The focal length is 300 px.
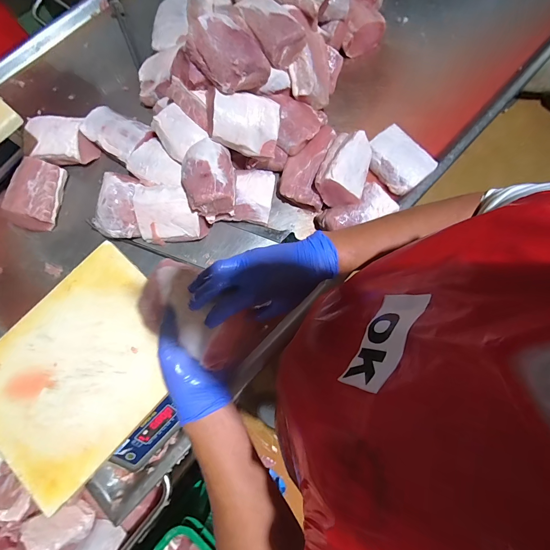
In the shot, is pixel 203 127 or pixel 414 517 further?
pixel 203 127

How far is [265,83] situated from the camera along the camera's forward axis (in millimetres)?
683

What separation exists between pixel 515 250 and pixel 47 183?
0.910 metres

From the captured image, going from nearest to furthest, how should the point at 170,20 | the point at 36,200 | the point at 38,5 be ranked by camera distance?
the point at 36,200
the point at 170,20
the point at 38,5

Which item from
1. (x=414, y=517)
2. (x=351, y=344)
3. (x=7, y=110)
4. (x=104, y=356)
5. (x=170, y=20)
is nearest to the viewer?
(x=414, y=517)

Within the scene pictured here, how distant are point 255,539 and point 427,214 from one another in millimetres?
429

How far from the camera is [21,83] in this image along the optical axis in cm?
86.0

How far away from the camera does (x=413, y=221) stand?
398 mm

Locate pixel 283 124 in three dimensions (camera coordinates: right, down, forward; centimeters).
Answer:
(2.0, -35.5, 70.6)

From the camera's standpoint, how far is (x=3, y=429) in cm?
51.8

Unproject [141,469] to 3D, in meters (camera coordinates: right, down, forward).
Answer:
(-0.269, 0.393, 0.604)

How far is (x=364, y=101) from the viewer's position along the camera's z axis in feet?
2.855

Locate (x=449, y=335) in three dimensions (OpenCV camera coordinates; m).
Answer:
(0.119, 0.041, 0.204)

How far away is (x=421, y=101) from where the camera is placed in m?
1.389

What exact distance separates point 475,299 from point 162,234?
641mm

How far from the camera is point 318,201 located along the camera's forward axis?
709 mm

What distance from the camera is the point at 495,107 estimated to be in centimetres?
76.4

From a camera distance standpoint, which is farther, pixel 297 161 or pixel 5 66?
pixel 5 66

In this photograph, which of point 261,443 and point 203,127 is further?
point 261,443

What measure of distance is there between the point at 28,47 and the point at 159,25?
0.399 meters

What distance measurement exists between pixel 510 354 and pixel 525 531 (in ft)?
0.259

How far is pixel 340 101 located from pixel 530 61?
51.5 centimetres

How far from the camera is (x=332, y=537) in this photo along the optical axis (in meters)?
0.179
